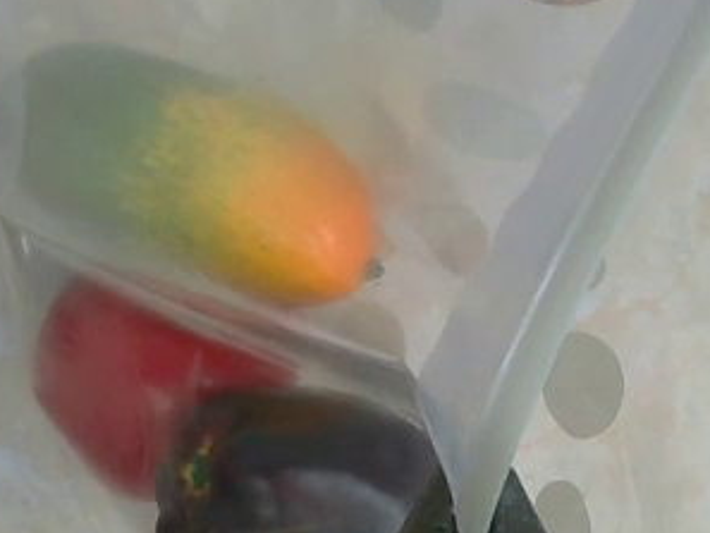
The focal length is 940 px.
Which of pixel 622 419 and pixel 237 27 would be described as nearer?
pixel 237 27

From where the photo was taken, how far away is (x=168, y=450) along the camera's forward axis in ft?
0.810

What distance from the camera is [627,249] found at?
1.325ft

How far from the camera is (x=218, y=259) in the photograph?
10.38 inches

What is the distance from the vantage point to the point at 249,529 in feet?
0.711

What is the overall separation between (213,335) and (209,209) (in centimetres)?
3.6

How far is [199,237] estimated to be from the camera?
10.33 inches

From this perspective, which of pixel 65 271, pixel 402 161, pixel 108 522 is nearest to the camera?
pixel 65 271

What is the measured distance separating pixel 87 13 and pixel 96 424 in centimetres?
15.7

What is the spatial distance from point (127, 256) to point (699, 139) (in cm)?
26.5

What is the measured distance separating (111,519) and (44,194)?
118 mm

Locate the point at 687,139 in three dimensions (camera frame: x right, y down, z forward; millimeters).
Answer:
(151, -58, 416)

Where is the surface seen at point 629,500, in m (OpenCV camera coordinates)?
(0.122, 0.104, 0.396)

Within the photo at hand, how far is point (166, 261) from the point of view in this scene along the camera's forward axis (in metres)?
0.274

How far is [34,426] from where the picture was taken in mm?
337

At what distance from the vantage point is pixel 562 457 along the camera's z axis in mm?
389

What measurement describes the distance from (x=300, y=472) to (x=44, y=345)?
0.113 m

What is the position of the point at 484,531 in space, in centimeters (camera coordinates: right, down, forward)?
(1.6, 3.2, 11.0)

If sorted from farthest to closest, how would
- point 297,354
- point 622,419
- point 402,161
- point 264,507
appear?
point 622,419
point 402,161
point 297,354
point 264,507

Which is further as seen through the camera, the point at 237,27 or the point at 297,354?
the point at 237,27

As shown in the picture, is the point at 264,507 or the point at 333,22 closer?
the point at 264,507

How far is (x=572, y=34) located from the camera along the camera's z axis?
390mm

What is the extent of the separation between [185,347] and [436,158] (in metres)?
0.149
